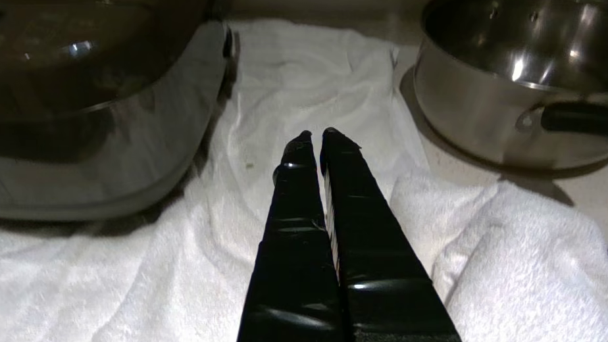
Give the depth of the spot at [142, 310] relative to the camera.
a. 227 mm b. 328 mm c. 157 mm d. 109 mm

b.

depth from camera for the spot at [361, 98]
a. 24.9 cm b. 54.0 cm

b.

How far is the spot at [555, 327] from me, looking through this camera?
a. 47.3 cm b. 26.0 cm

b.

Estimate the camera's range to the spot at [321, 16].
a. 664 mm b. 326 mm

a.

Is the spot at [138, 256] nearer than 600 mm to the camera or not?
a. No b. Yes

b.

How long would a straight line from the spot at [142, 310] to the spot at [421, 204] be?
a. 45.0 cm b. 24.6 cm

b.

